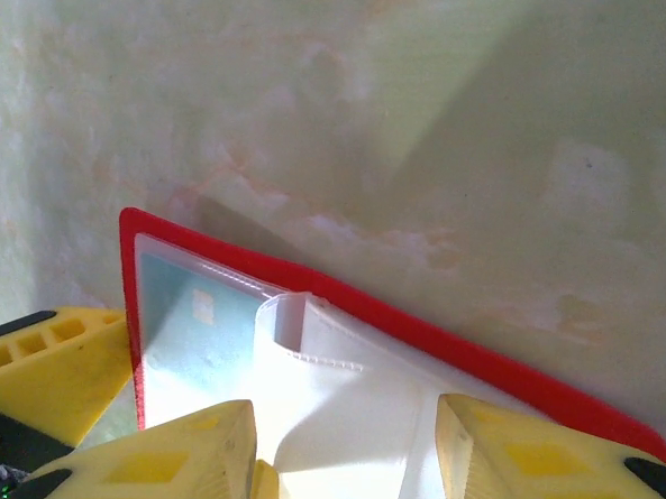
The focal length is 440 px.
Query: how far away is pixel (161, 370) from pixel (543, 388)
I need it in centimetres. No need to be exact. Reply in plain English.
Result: A straight line from pixel (543, 388) to pixel (161, 370) would be 13 cm long.
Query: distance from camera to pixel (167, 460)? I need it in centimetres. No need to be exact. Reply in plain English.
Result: The depth of pixel (167, 460) is 7 cm.
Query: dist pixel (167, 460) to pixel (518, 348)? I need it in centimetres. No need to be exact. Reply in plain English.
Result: Straight-line distance, pixel (167, 460) to pixel (518, 348): 7 cm.
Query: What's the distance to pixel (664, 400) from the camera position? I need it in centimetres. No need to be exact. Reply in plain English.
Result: Pixel (664, 400) appears at a camera distance of 8 cm.
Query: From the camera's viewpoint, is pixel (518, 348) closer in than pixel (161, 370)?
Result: yes
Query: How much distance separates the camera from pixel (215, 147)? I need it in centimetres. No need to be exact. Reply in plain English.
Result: The distance between the lens and pixel (215, 147) is 13 cm.
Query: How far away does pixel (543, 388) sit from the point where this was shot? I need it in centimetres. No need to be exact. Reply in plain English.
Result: Pixel (543, 388) is at a depth of 9 cm.
